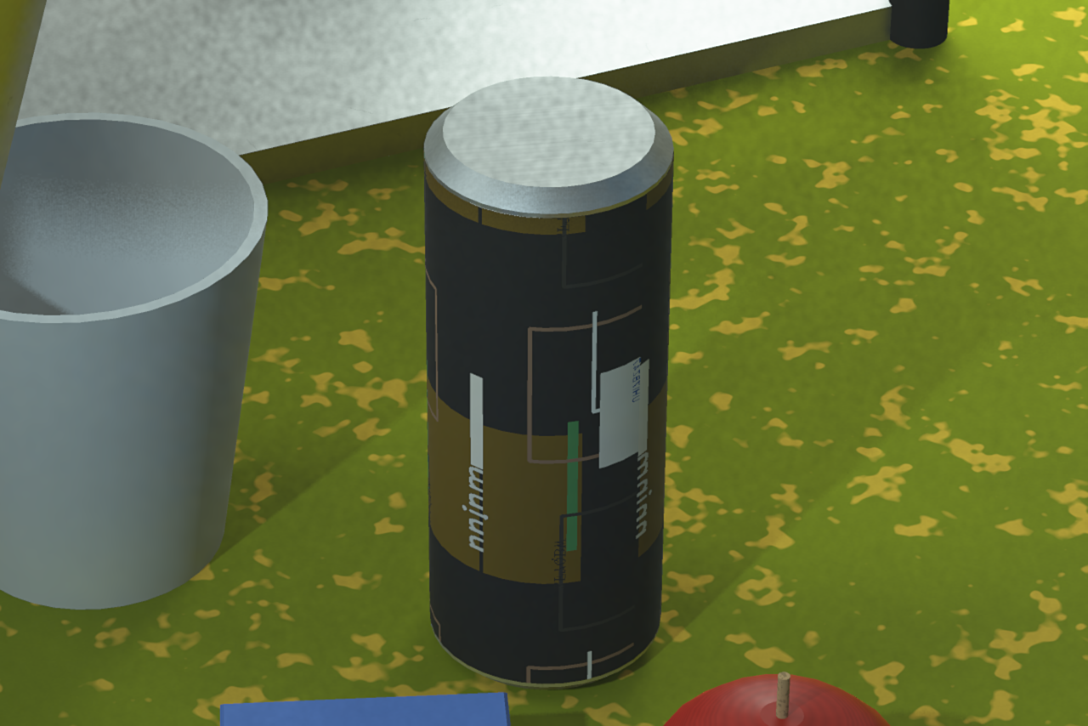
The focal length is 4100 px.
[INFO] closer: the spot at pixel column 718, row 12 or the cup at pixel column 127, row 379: the cup at pixel column 127, row 379
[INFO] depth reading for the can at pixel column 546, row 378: 87.1 cm
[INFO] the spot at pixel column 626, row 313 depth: 86.9 cm
